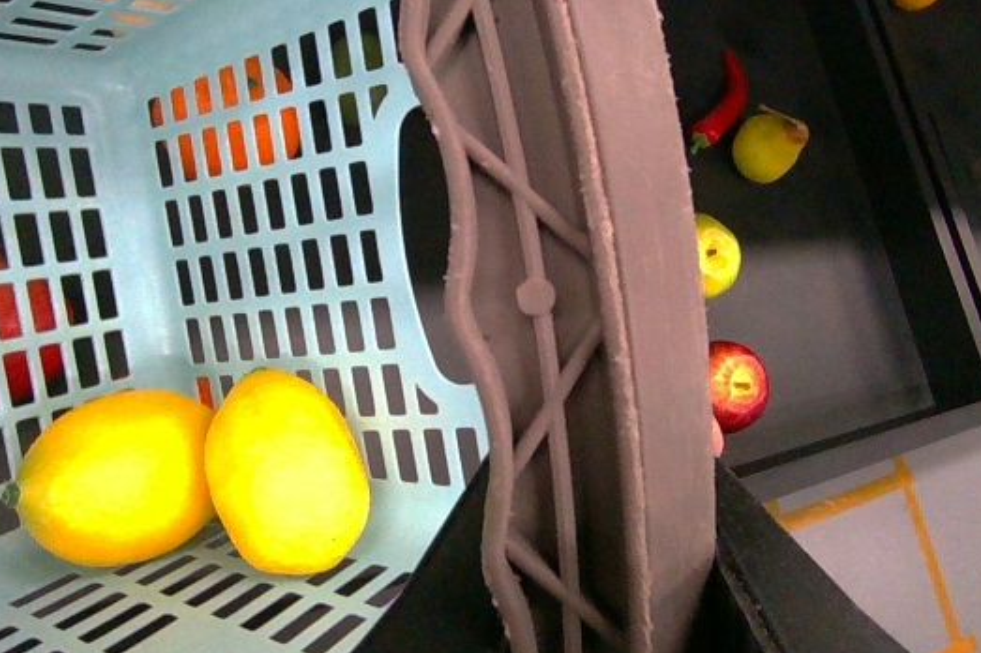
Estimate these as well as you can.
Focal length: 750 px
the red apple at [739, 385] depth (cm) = 64.6
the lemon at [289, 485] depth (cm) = 26.9
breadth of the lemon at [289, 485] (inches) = 2.1
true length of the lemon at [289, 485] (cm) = 8.1
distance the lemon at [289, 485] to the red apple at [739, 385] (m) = 0.465
